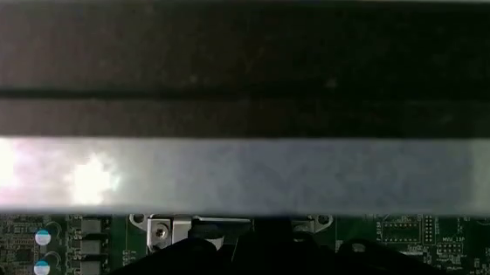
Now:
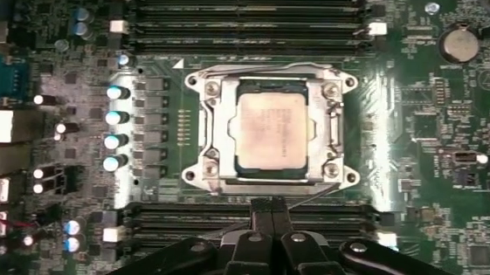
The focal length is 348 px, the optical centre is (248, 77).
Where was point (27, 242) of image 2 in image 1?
out of view
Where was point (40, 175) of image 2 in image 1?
out of view
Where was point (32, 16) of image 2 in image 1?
out of view
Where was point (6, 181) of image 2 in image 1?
out of view
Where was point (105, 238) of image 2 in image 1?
out of view
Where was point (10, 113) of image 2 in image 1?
out of view
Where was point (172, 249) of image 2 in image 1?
on the gripper
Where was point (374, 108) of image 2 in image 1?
hidden
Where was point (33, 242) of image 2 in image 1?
out of view
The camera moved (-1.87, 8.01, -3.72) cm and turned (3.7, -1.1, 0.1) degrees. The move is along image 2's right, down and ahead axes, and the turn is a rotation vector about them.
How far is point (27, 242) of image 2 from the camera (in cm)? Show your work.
Same point in image 1: out of view, so can't triangulate
Depth: about 18.9 cm
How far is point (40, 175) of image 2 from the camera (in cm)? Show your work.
Same point in image 1: out of view, so can't triangulate
Depth: about 19.2 cm
